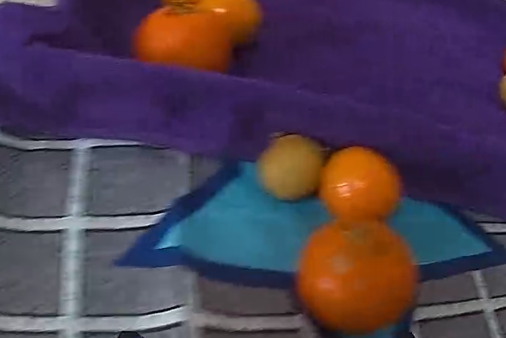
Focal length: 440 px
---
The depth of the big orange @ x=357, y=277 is 14cm.
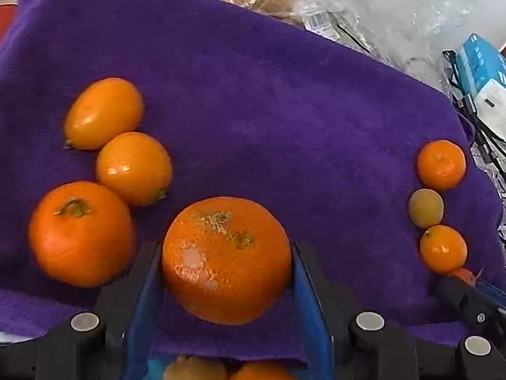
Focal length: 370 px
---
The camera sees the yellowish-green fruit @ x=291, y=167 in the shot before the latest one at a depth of 17cm.
